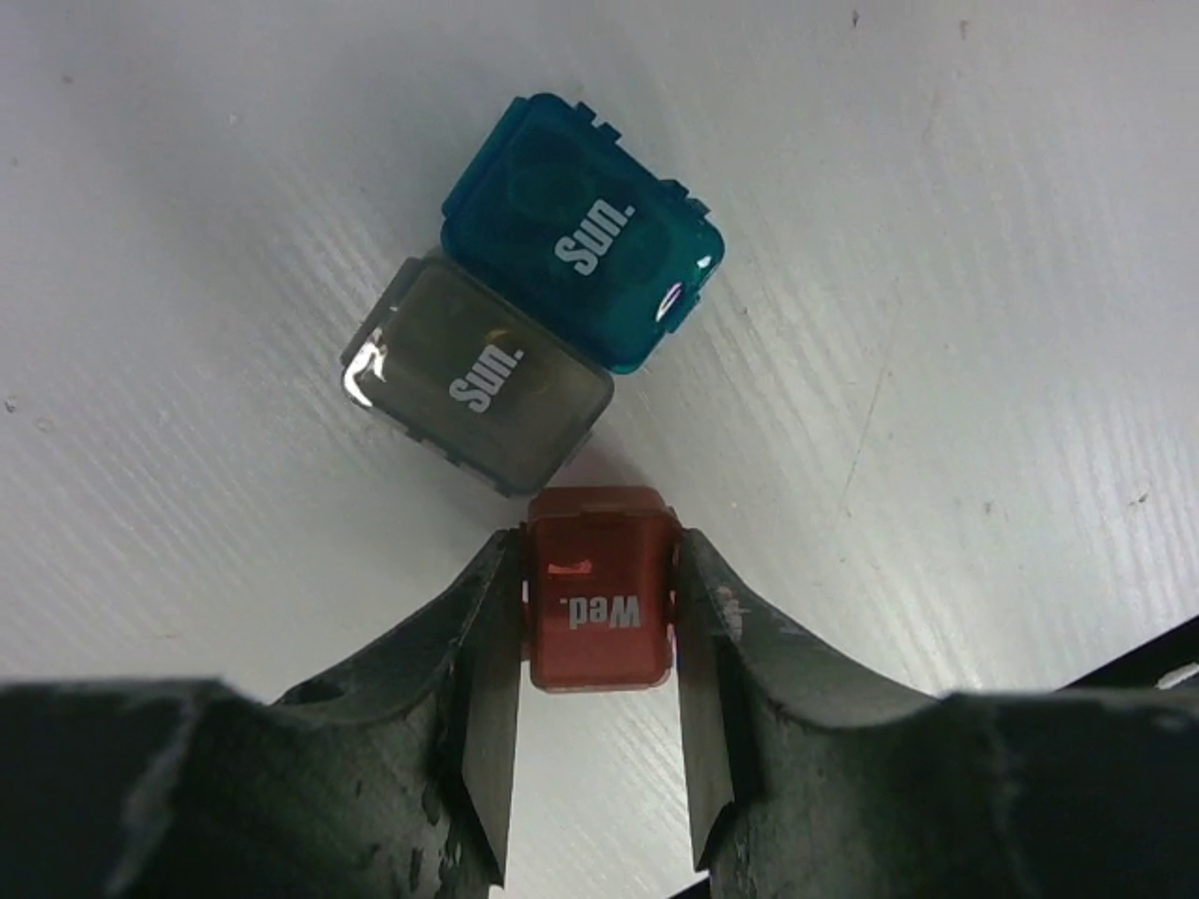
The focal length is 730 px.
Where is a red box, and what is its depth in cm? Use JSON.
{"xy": [602, 542], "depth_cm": 13.1}
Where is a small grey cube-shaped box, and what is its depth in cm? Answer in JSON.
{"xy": [480, 384], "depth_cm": 11.8}
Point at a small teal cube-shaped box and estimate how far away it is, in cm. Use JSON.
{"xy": [602, 248], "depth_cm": 11.2}
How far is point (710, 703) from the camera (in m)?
0.08
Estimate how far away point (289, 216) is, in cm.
12.6
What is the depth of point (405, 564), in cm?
15.2
